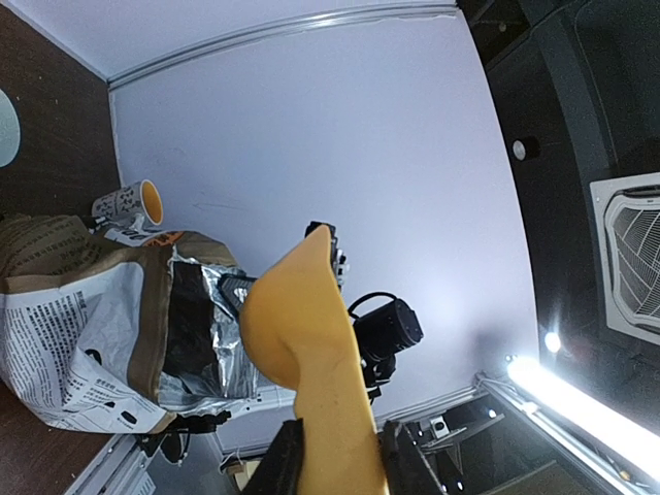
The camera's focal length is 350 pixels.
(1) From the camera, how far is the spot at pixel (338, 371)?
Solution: About 0.102 m.
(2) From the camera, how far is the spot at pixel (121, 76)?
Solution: About 0.672 m.
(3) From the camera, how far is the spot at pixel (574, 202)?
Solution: About 2.170 m.
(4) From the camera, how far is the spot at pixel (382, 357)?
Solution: About 0.383 m.
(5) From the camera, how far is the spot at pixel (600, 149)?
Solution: About 1.709 m.
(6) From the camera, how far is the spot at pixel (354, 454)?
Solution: About 0.077 m.
